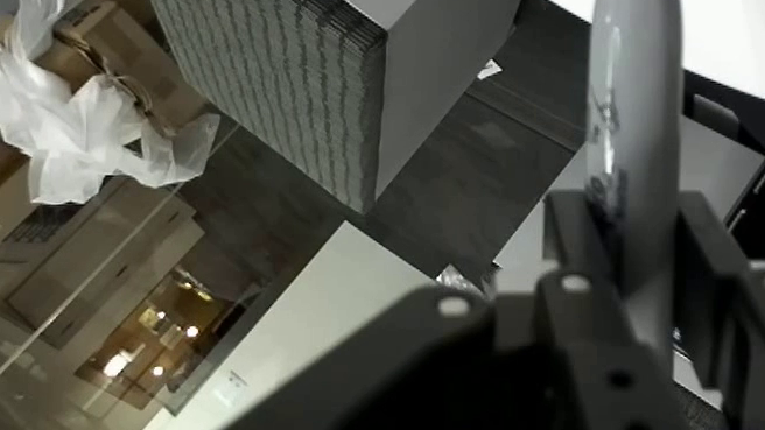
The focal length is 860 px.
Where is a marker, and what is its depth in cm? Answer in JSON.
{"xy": [636, 128], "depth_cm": 15.6}
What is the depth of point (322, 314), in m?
4.10
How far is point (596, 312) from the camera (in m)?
0.12
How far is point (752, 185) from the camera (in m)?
1.29
